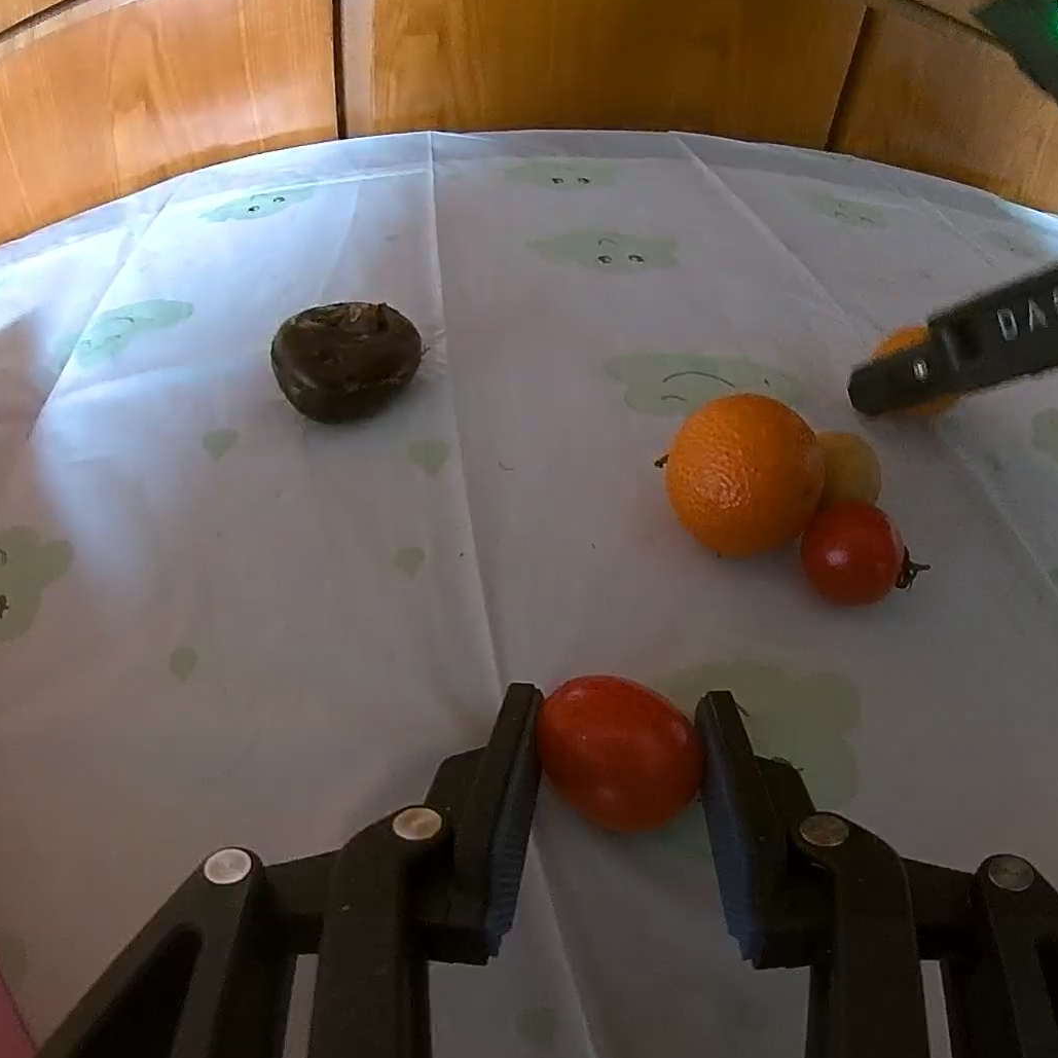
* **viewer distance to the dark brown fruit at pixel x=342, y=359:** 15.6cm
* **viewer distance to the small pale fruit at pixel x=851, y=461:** 16.0cm
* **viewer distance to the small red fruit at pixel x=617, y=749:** 9.9cm
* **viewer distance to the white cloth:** 12.5cm
